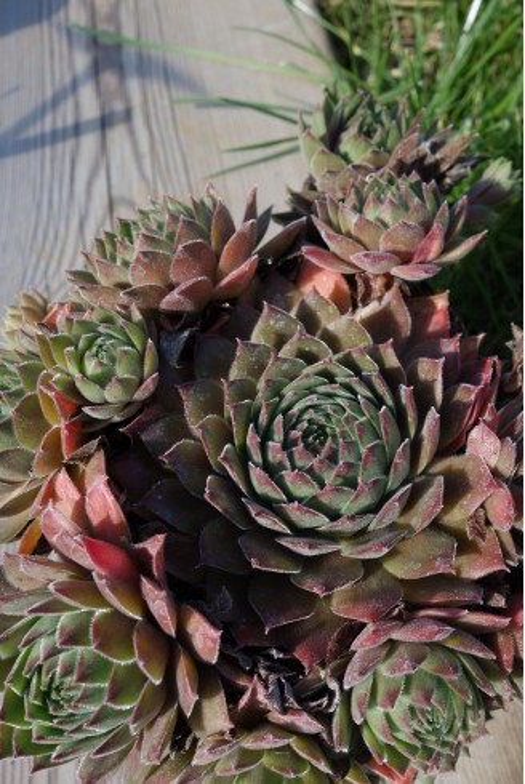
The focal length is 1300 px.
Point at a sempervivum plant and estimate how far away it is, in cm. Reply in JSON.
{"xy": [181, 256], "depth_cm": 34.0}
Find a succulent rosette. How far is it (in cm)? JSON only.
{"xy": [338, 464], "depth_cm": 31.3}
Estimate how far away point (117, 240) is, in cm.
35.2
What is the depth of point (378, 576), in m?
0.33
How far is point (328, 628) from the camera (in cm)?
32.2
